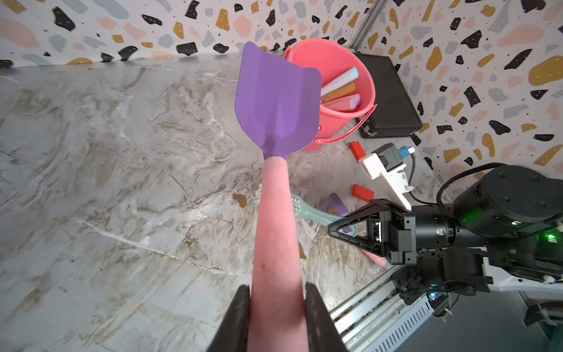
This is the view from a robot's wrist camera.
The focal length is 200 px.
Between the trowel near (277,100) and the spot at (118,47), the object deeper in the scene is the spot at (118,47).
A straight line from the trowel near (277,100) to the bucket near (332,58) would be 43.3 centimeters long.
Straight-line distance, the spot at (116,274) to the spot at (336,228): 39.4 centimeters.
In the depth comparison of the bucket near (332,58) and the spot at (421,20), the closer one is the bucket near (332,58).
The spot at (498,222) and the spot at (114,197) differ in depth, and the closer of them is the spot at (498,222).
The spot at (114,197) and the spot at (421,20) are 97.2 centimeters apart.
Comparing the spot at (116,274) and the spot at (403,16), the more distant object is the spot at (403,16).
From where the picture was taken, the spot at (336,228) is about 30.2 centimeters away.
